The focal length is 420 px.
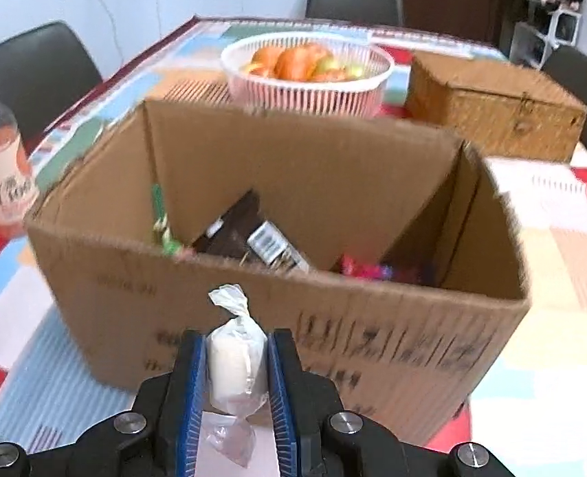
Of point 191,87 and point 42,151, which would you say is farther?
point 191,87

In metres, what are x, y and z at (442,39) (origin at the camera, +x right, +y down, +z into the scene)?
(0.417, -0.526, 1.007)

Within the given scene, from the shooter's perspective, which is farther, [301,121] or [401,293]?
[301,121]

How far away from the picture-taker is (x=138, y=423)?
74 mm

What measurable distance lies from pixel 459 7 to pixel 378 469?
101.57 inches

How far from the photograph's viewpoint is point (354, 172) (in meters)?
0.285

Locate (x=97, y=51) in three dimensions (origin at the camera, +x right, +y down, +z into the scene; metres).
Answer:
(-0.733, -0.719, 1.382)

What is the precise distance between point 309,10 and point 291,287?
163.4 centimetres

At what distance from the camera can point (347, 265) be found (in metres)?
0.323

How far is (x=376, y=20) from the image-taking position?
1.492 m

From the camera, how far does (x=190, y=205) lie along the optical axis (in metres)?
0.329

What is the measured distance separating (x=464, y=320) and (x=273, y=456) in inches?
6.35

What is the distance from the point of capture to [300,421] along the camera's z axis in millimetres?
79

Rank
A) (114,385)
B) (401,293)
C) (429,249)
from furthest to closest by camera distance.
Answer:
(429,249) → (114,385) → (401,293)

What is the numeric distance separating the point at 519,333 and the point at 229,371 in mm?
309

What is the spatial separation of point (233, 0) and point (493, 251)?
6.456 feet

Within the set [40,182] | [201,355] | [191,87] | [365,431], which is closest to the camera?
[365,431]

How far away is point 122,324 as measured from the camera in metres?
0.202

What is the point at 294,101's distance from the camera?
51.8 centimetres

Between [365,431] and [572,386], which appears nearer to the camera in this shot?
[365,431]

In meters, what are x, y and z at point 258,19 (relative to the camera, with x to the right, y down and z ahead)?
(-0.085, -0.617, 1.083)

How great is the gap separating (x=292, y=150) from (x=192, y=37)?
82.1 cm

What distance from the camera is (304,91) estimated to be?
19.89 inches
